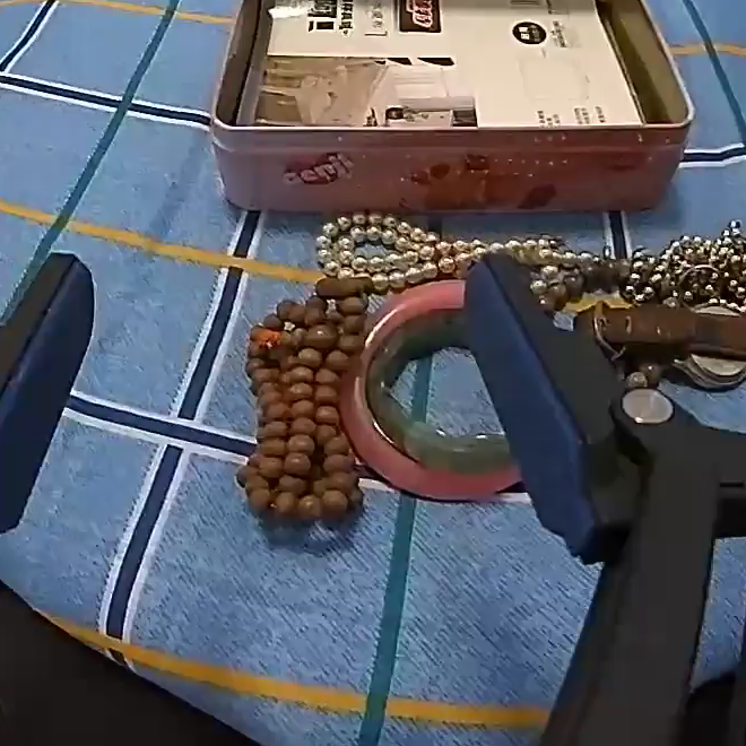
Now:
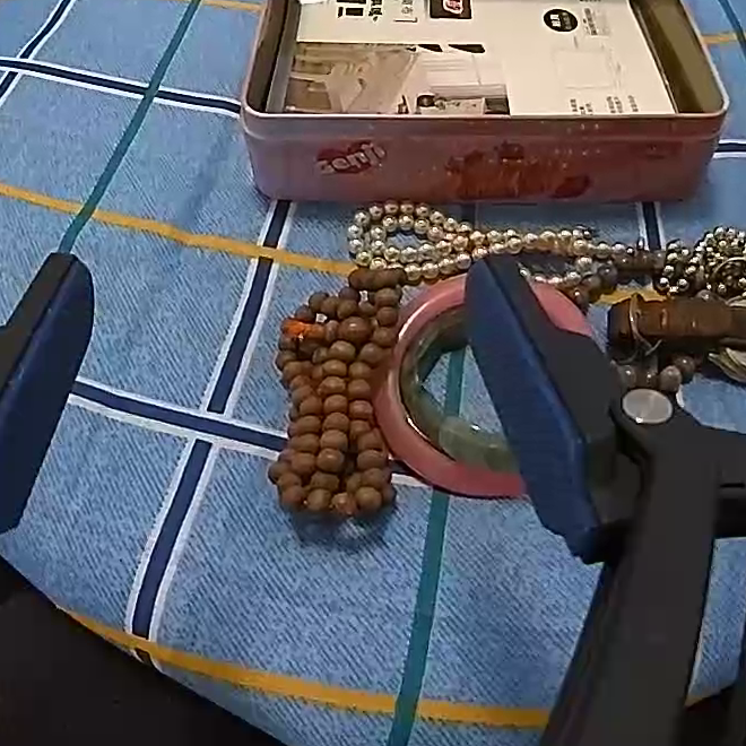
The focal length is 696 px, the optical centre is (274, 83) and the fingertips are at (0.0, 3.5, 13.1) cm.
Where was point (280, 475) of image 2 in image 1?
[249, 479]
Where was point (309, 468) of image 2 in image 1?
[276, 472]
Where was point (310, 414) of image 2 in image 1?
[277, 419]
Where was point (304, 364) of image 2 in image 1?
[272, 371]
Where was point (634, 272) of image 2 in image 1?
[600, 281]
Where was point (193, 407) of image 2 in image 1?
[164, 413]
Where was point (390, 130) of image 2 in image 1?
[359, 142]
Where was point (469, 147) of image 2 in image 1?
[436, 158]
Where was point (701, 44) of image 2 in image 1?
[668, 55]
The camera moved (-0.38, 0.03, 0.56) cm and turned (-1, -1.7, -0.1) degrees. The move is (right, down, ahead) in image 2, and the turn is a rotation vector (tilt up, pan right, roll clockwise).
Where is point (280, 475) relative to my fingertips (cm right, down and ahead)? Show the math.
Same point in image 1: (249, 479)
Lens distortion: too large to triangulate
Estimated depth ≈ 17.9 cm
Right of the camera ≈ 0.2 cm
Down from the camera ≈ 11.4 cm
From the fingertips = (right, down, depth) - fingertips = (0.2, 11.4, 17.9) - (0.0, 3.5, 13.1) = (0.2, 7.9, 4.8) cm
Between the fingers? no
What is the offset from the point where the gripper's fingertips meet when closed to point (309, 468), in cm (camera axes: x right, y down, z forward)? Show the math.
Same point in image 1: (276, 472)
Lens distortion: too large to triangulate
Estimated depth ≈ 17.8 cm
Right of the camera ≈ 1.0 cm
Down from the camera ≈ 11.1 cm
From the fingertips = (right, down, depth) - fingertips = (1.0, 11.1, 17.8) - (0.0, 3.5, 13.1) = (1.0, 7.6, 4.7) cm
Between the fingers? no
